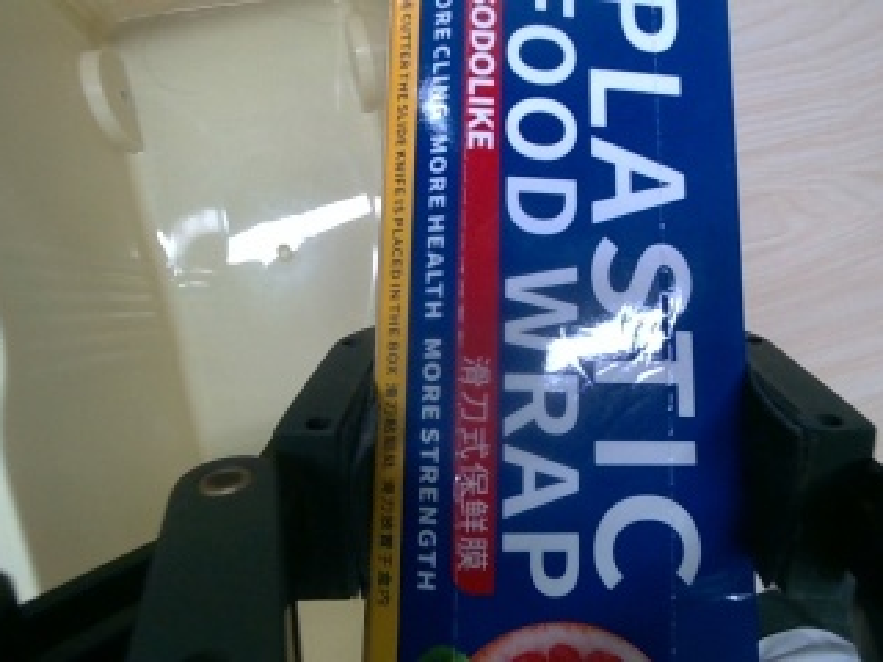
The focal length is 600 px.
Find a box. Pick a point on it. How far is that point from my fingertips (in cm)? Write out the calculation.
Where the fingertips would meet: at (539, 371), depth ≈ 11.4 cm
Box: at (558, 555), depth ≈ 8.0 cm
Forward = object depth - fingertip depth = 8.0 - 11.4 = -3.4 cm
Right of the fingertips ≈ 0.0 cm
Down from the fingertips ≈ 2.3 cm
Straight-line distance = sqrt(forward^2 + right^2 + down^2) = sqrt((-3.4)^2 + 0.0^2 + 2.3^2) = 4.1 cm
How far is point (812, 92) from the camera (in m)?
0.399
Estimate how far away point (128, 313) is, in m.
0.293
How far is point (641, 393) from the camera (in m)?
0.085
